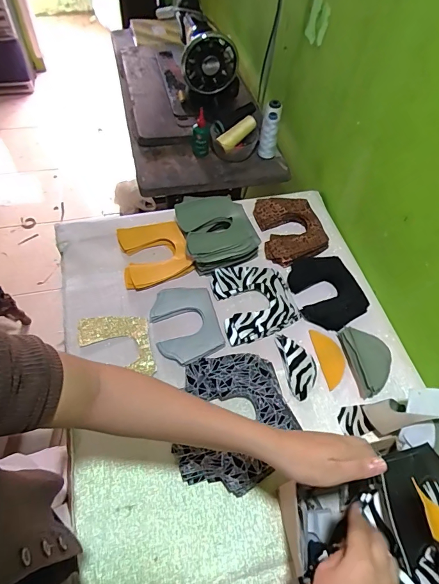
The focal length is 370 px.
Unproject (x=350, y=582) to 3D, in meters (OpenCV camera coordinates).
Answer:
(0.110, 0.244, 0.312)

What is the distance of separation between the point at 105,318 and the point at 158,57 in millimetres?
954

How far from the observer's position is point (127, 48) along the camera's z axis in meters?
1.214

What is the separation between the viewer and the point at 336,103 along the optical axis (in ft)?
2.597

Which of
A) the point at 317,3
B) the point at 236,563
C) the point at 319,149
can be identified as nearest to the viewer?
the point at 236,563

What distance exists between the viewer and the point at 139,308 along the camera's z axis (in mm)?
698

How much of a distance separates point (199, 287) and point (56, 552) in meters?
0.483

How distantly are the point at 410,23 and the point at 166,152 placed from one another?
0.590 m

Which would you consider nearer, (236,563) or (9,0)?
(236,563)

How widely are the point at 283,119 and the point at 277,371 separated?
0.725 m

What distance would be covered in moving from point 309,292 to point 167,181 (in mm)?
433

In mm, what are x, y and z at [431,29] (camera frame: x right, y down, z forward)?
(304, -379, 536)

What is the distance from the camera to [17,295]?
1536mm

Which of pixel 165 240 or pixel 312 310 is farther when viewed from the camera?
pixel 165 240

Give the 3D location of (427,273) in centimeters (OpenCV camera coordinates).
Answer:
(34.8, -3.1, 62.5)

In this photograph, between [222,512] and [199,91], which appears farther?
[199,91]

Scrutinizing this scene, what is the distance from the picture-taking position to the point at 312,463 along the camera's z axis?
0.376 meters

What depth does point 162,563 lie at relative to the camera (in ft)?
1.618

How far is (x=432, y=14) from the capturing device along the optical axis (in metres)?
0.529

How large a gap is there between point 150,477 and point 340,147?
740 millimetres

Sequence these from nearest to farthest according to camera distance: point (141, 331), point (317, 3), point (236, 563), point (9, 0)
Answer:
point (236, 563) → point (141, 331) → point (317, 3) → point (9, 0)

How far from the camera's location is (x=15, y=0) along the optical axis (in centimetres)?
203.6

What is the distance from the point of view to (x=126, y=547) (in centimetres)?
50.0
